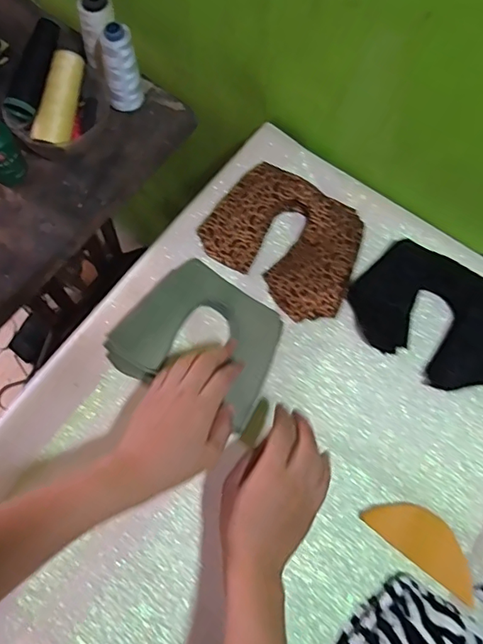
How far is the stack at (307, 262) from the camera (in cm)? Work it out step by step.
Endpoints: (219, 202), (345, 299)
Actual size ≈ 17.8 cm
Size in pixels = √((345 − 219)² + (299 − 202)²) = 159 px
Focal length ≈ 500 px
Depth = focal length × actual size ÷ size in pixels = 500 × 17.8 ÷ 159 = 56.0 cm
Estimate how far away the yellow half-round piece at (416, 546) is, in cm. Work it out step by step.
Endpoints: (360, 512), (472, 603)
Actual size ≈ 13.3 cm
Size in pixels = √((472 − 360)² + (603 − 512)²) = 144 px
Depth = focal length × actual size ÷ size in pixels = 500 × 13.3 ÷ 144 = 46.2 cm
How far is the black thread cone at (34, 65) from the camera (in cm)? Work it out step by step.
Endpoints: (50, 19), (15, 123)
Actual size ≈ 12.8 cm
Size in pixels = √((50 − 15)² + (123 − 19)²) = 110 px
Depth = focal length × actual size ÷ size in pixels = 500 × 12.8 ÷ 110 = 58.2 cm
